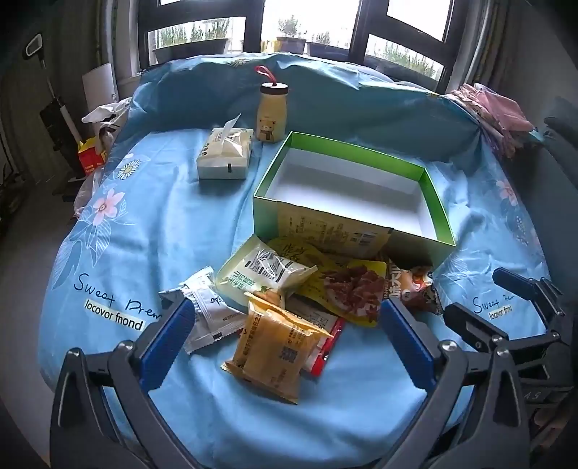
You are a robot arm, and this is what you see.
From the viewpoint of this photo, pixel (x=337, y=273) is 9 inches away.
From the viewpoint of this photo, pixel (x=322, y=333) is 7 inches away.
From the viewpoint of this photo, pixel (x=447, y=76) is 35 inches away.
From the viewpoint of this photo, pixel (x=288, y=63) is 19 inches away.
